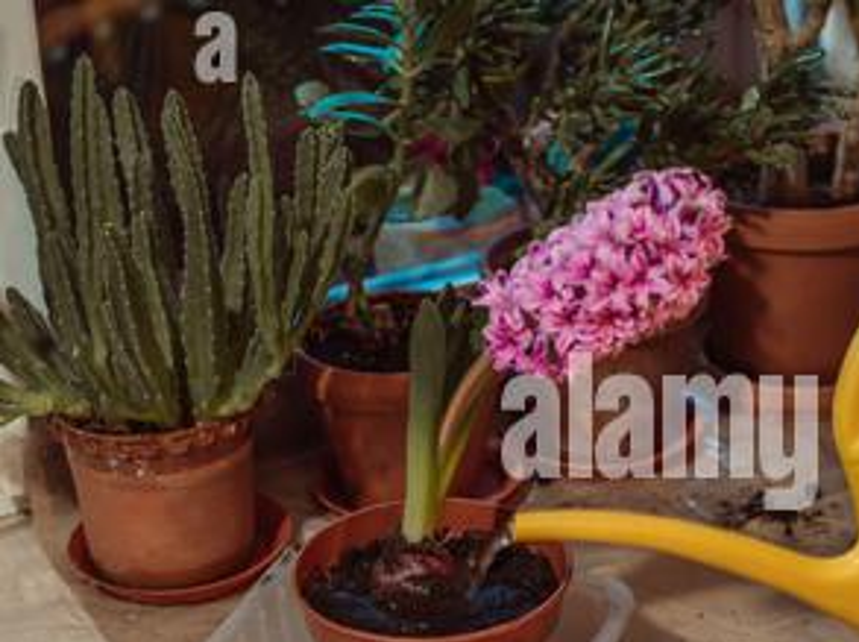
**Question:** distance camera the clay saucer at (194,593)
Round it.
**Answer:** Roughly 141cm from the viewpoint.

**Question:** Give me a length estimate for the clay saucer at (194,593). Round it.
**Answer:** 12cm, roughly.

